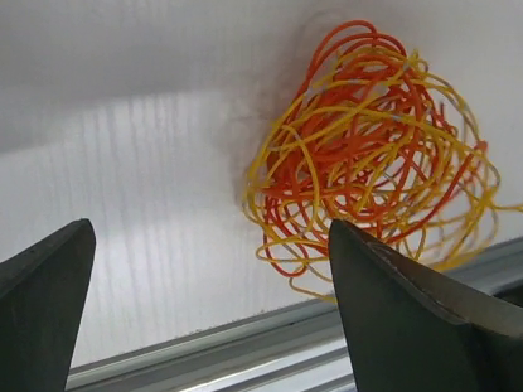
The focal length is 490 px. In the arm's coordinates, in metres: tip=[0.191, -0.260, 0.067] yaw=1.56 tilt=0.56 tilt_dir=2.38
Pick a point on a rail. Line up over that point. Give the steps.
Rail: at (224, 381)
Going straight down, the gripper lands at: (138, 165)
Error right in the picture ~ 0.043 m
Error up in the picture ~ -0.147 m
Picture right, in the arm's axes = (cos(yaw), sin(yaw)) = (cos(1.56), sin(1.56)) = (0.011, 1.000)
Picture up, in the arm's axes = (-sin(yaw), cos(yaw)) = (-1.000, 0.011)
Move = error right * picture right + error up * picture up = 0.043 * (0.011, 1.000) + (-0.147) * (-1.000, 0.011) = (0.147, 0.041) m
New position = tip + move = (0.191, -0.260) + (0.147, 0.041) = (0.338, -0.219) m
Distance to move = sqrt(0.147**2 + 0.041**2) = 0.153 m
Lined up before the move (within 0.02 m)? 0.153 >= 0.02, so no
